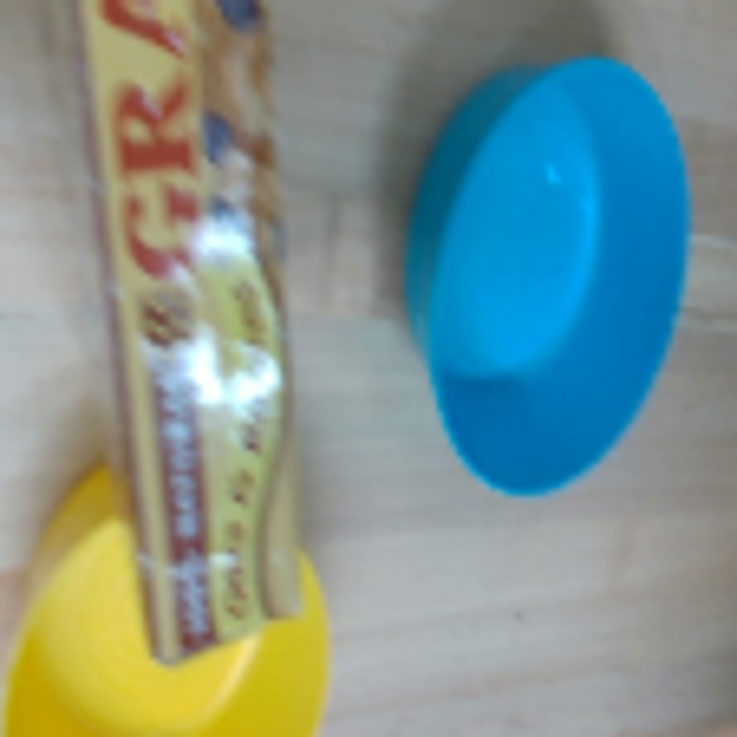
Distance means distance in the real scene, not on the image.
Measured point to point, the point at (x=185, y=407) and the point at (x=420, y=342) are 0.143 m apart.
The camera's distance to the point at (x=296, y=688) is greater than its distance to the point at (x=185, y=316) by 0.159 m.
In camera coordinates, the point at (x=635, y=172) has a depth of 0.321 m.
The range from the camera to the point at (x=342, y=661) is 0.355 m.
The point at (x=120, y=166) has a depth from the camera of 0.140 m.
In this image, the depth of the point at (x=185, y=407) is roughly 0.161 m.
